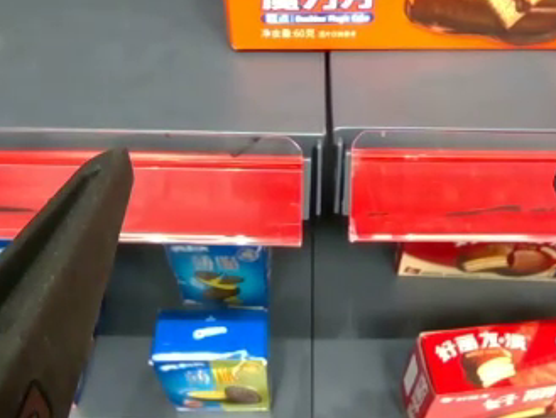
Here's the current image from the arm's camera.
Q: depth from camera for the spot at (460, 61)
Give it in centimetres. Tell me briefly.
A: From the viewpoint of this photo, the spot at (460, 61) is 26 centimetres away.
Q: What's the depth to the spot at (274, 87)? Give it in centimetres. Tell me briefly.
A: Relative to the camera, the spot at (274, 87) sits at a depth of 25 centimetres.
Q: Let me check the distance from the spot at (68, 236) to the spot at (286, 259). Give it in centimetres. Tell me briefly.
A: The estimated distance from the spot at (286, 259) to the spot at (68, 236) is 58 centimetres.
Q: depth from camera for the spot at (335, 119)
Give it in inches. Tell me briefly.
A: From the lens, the spot at (335, 119) is about 9 inches away.
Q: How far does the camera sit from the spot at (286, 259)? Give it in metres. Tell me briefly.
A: The spot at (286, 259) has a depth from the camera of 0.67 metres.
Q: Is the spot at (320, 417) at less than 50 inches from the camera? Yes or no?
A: Yes
